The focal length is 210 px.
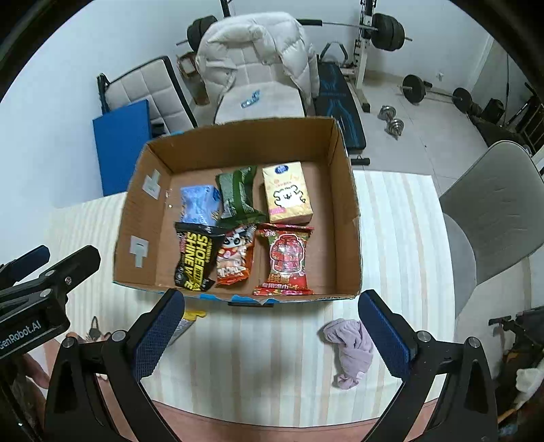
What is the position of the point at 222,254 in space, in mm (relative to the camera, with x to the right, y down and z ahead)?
(-71, 38, 303)

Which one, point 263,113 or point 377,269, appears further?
point 263,113

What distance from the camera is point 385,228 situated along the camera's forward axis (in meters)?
0.33

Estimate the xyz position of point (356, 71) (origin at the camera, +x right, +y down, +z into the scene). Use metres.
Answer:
(0.701, -1.286, 1.271)

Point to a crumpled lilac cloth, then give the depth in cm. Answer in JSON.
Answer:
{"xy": [350, 350], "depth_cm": 24.2}

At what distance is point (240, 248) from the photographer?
29.2 cm

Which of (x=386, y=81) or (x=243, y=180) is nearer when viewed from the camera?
(x=243, y=180)

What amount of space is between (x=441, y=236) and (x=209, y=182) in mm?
459

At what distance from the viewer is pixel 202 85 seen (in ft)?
4.62

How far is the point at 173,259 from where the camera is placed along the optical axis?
13.61 inches

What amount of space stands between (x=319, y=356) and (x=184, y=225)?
0.28m

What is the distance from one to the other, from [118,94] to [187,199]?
32.48 inches

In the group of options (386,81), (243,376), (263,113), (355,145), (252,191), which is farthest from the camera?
(386,81)

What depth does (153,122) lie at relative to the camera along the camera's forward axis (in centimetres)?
78.8

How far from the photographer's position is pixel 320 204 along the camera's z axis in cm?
34.1

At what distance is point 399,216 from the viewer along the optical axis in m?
0.33

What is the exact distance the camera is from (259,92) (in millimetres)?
902

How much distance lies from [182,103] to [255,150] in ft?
2.17
